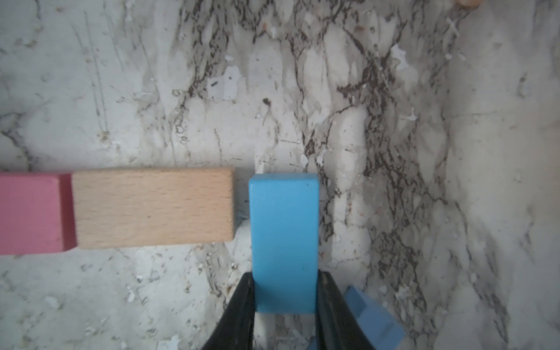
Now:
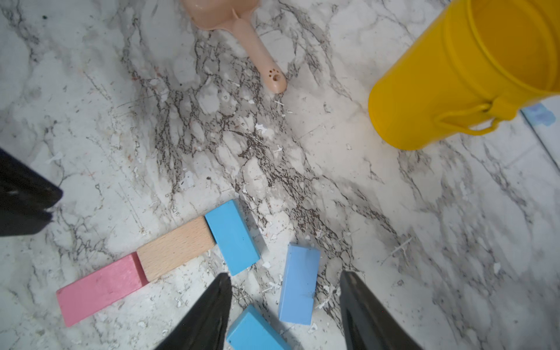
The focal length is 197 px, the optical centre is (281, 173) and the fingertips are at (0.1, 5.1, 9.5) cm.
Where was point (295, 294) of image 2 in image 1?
out of view
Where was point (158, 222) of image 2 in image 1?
[142, 137]
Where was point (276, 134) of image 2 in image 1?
[419, 85]
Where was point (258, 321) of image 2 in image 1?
out of view
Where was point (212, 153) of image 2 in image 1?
[293, 56]
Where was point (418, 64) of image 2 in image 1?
out of view
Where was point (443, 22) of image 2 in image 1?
out of view
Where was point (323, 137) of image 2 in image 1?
[489, 137]
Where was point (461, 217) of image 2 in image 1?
out of view
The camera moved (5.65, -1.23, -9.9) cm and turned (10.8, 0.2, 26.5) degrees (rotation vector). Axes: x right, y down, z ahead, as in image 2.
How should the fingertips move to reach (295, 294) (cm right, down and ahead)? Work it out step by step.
In image 1: out of view, so can't triangulate
Depth by eye ≈ 17.8 cm
Right of the camera ≈ 1.3 cm
Down from the camera ≈ 10.2 cm
From the fingertips = (right, down, depth) − fingertips = (1.3, 10.2, 17.8) − (0.1, 5.1, 9.5) = (1.2, 5.1, 8.3) cm
If I closed now, would that point be between the fingertips? no
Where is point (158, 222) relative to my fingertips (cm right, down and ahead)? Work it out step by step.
In image 1: (142, 137)
Lens distortion: small, but non-square pixels can throw off triangulation
Depth by eye ≈ 18.8 cm
Right of the camera ≈ -11.8 cm
Down from the camera ≈ 4.4 cm
From the fingertips = (right, down, depth) − fingertips = (-11.8, 4.4, 18.8) − (0.1, 5.1, 9.5) = (-11.9, -0.7, 9.3) cm
If I closed now, would that point be between the fingertips? no
